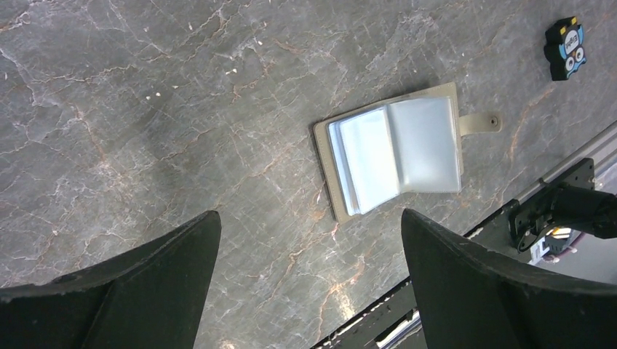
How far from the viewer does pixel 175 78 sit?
0.236 m

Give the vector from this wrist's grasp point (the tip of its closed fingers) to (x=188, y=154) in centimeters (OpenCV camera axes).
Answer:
(-9.8, -3.5, 10.0)

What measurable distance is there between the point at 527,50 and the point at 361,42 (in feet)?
0.825

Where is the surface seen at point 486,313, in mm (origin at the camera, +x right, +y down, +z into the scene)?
(42, 33, 75)

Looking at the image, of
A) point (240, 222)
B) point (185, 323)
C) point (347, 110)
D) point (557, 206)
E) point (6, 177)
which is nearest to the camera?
point (185, 323)

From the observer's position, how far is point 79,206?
0.735ft

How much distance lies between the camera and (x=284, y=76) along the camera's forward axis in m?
0.271

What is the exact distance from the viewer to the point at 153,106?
0.232 meters

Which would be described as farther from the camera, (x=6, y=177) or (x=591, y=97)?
(x=591, y=97)

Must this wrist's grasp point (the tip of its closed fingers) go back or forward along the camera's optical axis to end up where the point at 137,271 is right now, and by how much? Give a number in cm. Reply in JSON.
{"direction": "back", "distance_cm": 7.1}

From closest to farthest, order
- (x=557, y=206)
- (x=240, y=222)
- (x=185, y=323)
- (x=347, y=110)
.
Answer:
(x=185, y=323), (x=240, y=222), (x=347, y=110), (x=557, y=206)

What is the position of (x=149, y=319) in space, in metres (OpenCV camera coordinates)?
(-0.044, 0.038, 0.083)

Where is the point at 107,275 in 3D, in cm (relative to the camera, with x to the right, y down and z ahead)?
(-4.9, 2.4, 7.4)

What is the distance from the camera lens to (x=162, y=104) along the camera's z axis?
0.235m

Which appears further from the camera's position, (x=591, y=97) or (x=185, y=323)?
(x=591, y=97)

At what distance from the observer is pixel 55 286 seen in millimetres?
64

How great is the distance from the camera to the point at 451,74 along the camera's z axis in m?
0.350

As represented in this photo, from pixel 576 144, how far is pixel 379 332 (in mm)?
425

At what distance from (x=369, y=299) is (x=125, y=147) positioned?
0.292m

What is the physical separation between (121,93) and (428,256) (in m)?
0.227

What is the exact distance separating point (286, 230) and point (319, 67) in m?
0.152

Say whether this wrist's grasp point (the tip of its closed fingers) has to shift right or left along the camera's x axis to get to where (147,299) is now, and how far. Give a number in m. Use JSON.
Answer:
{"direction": "left", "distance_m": 0.042}

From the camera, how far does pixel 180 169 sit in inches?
9.80

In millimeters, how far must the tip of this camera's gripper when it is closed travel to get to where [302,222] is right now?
158

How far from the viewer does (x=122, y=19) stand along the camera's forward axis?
0.705 feet

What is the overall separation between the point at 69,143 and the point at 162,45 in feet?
0.310

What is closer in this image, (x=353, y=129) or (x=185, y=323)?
(x=185, y=323)
